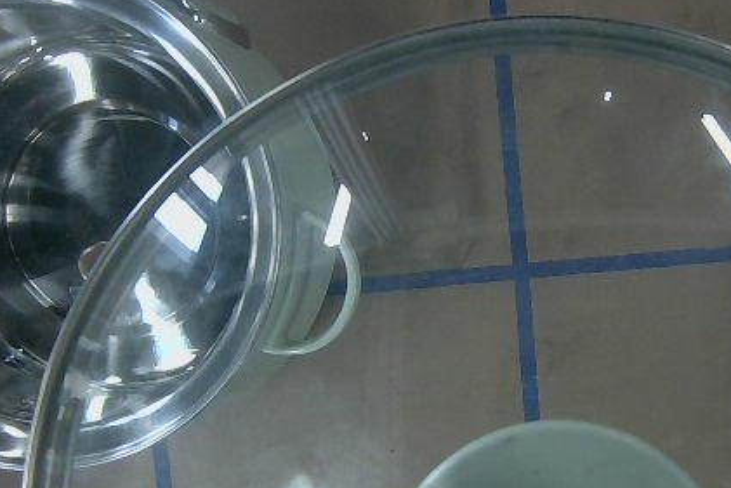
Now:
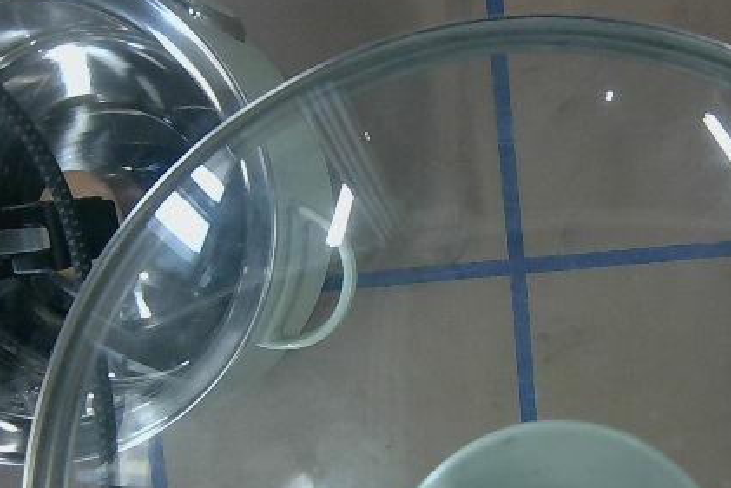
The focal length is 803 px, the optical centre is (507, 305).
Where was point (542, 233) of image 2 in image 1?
[545, 236]
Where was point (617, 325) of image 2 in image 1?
[620, 329]
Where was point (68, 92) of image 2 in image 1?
[74, 99]
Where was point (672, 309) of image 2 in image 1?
[676, 313]
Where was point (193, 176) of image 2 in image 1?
moved
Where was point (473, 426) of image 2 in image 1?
[476, 430]
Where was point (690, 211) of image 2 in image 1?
[693, 214]
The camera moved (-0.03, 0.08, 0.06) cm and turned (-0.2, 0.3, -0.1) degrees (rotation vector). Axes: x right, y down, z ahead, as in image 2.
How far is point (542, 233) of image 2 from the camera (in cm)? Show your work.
Same point in image 1: (545, 236)
Lens distortion: small
Corrected for the turn = (545, 236) rotated by (0.2, -0.3, 0.1) degrees = (541, 233)
Disparity in x = 541 − 542 = -1 px, too small to triangulate
Depth ≈ 49.6 cm
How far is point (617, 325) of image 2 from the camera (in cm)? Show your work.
Same point in image 1: (620, 329)
Lens distortion: small
Corrected for the turn = (620, 329) rotated by (0.2, -0.3, 0.1) degrees = (616, 326)
Disparity in x = 616 − 617 = -1 px, too small to triangulate
Depth ≈ 50.6 cm
